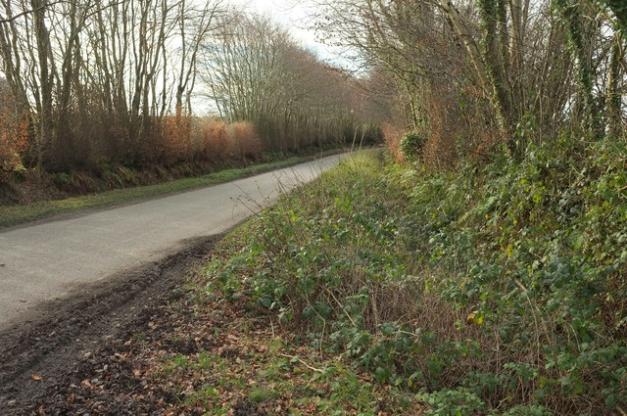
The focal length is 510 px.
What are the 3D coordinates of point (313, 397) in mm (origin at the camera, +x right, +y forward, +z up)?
(-4, 4527, -1690)

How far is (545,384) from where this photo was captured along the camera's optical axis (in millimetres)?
4352

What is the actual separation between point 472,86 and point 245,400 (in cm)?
846

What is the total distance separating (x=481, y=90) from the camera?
34.4 ft

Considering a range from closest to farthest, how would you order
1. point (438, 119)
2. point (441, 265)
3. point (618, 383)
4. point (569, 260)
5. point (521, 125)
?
1. point (618, 383)
2. point (569, 260)
3. point (441, 265)
4. point (521, 125)
5. point (438, 119)

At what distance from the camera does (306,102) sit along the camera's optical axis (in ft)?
146

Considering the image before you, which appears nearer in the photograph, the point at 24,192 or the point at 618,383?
the point at 618,383

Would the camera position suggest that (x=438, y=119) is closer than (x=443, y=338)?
No

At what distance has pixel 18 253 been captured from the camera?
27.0 feet

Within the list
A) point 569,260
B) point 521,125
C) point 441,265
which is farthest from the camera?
point 521,125

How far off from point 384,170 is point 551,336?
13.4m

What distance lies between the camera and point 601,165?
20.9ft

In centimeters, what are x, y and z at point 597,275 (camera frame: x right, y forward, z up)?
(302, 541, -72)

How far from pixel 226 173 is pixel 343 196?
1419cm

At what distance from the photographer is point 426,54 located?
1180cm

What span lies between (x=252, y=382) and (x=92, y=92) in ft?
51.0

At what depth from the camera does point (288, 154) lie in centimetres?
3862

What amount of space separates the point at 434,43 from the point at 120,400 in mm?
10329

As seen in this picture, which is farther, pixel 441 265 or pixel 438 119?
pixel 438 119

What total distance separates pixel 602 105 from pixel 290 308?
5.50 m

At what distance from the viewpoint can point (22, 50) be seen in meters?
15.8

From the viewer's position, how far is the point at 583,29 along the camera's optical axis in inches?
297

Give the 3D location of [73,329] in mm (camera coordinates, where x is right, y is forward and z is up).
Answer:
(-2576, 5477, -1307)
